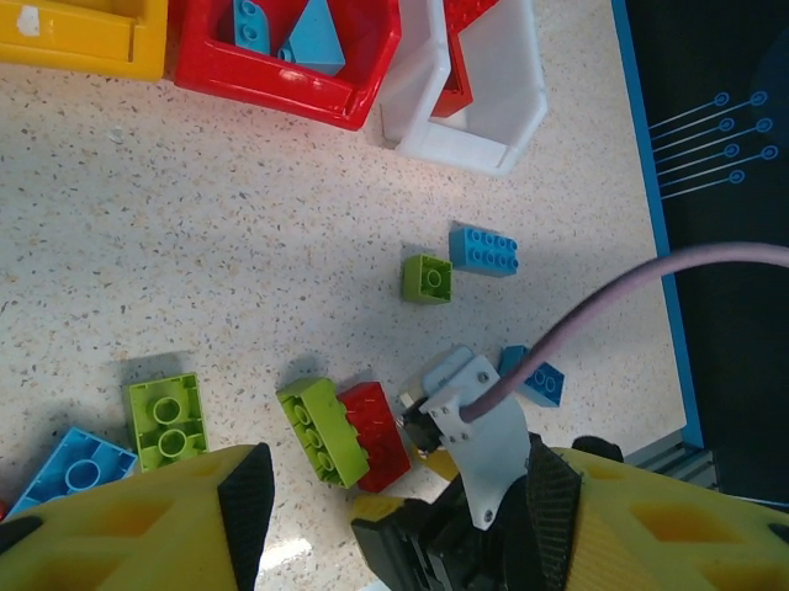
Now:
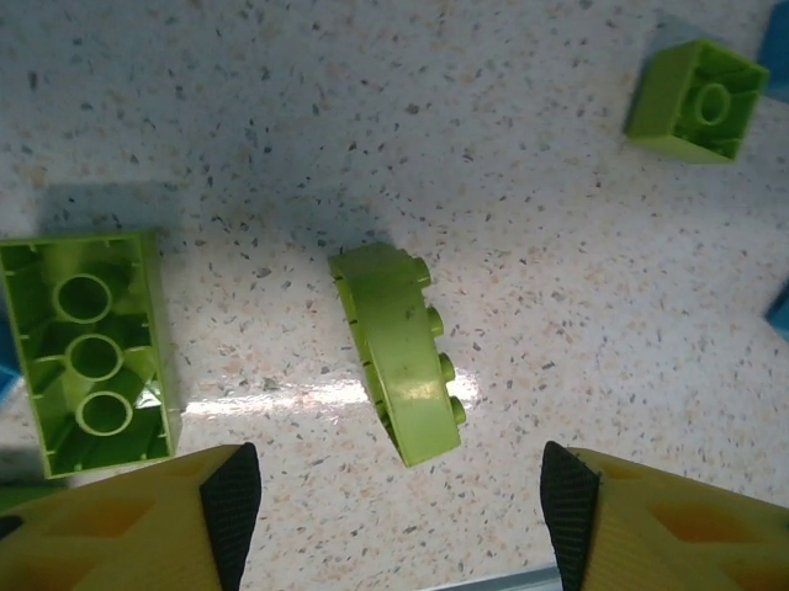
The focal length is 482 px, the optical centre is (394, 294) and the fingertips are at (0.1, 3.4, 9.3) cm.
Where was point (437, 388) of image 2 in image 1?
[352, 440]
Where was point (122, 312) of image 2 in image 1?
[187, 415]
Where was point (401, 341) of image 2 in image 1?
[329, 419]
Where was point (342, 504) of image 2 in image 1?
[299, 532]
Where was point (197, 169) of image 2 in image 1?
[203, 341]
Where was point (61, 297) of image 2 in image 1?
[156, 411]
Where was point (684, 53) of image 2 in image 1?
[416, 259]
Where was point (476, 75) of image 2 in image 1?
[329, 279]
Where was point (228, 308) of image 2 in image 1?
[223, 414]
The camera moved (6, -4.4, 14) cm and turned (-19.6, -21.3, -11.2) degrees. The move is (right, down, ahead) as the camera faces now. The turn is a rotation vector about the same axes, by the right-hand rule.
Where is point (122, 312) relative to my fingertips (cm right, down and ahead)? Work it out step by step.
Same point in image 1: (187, 415)
Lens distortion: small
Without the rotation = (187, 415) rotated by (19.6, 21.3, 11.2) degrees = (378, 222)
Shift in x = 378 - 122 = 256 px
Pixels from centre = 378 - 394 = -16 px
Depth = (focal length * move right - pixels from centre * move ahead) / shift = (482 * 6 - (-16) * 14) / 256 = (2892 - (-224)) / 256 = 3116 / 256 = 12.2 cm
Right of the camera = (x - centre x) * depth / focal length = (122 - 394) * 12.2 / 482 = -6.9 cm
Down from the camera = (y - centre y) * depth / focal length = (312 - 294) * 12.2 / 482 = 0.5 cm
Offset = (right, down, depth) - fingertips = (-6.9, 0.5, 12.2) - (0.1, 3.4, 9.3) = (-7.0, -2.9, 2.9) cm
Between the fingers? no
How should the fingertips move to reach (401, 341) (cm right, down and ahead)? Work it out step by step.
Same point in image 1: (329, 419)
Lens distortion: small
Without the rotation = (329, 419) rotated by (19.6, 21.3, 11.2) degrees = (504, 254)
Shift in x = 504 - 401 = 103 px
Pixels from centre = 504 - 394 = 110 px
Depth = (focal length * move right - pixels from centre * move ahead) / shift = (482 * 6 - 110 * 14) / 103 = (2892 - 1540) / 103 = 1352 / 103 = 13.1 cm
Right of the camera = (x - centre x) * depth / focal length = (401 - 394) * 13.1 / 482 = 0.2 cm
Down from the camera = (y - centre y) * depth / focal length = (341 - 294) * 13.1 / 482 = 1.3 cm
Offset = (right, down, depth) - fingertips = (0.2, 1.3, 13.1) - (0.1, 3.4, 9.3) = (0.1, -2.1, 3.8) cm
Between the fingers? no
